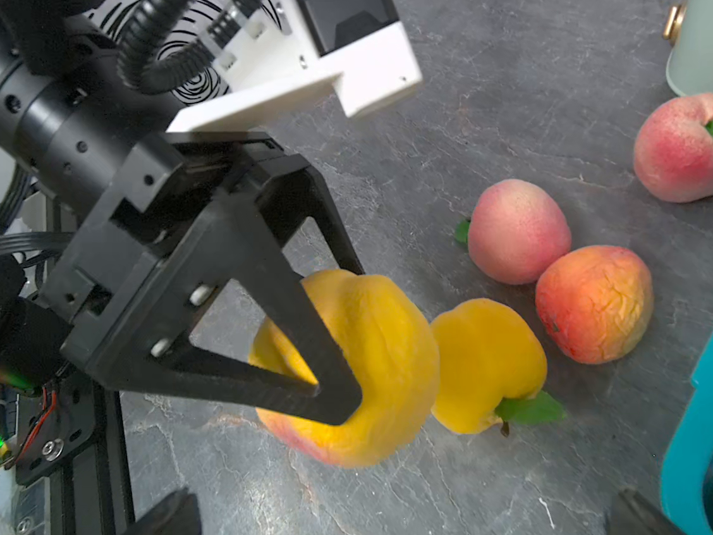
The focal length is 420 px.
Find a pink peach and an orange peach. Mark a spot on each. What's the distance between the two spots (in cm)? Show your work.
Pink peach: at (687, 165), depth: about 29.7 cm
Orange peach: at (594, 288), depth: about 25.5 cm
Gap in the image plane: about 11.3 cm
Depth gap = 29.7 - 25.5 = 4.2 cm
Total distance = sqrt(gap in the image plane^2 + depth gap^2) = sqrt(11.3^2 + 4.2^2) = 12.1 cm
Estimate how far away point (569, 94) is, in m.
0.44
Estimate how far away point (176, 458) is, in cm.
32.8
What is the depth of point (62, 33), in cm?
13.5
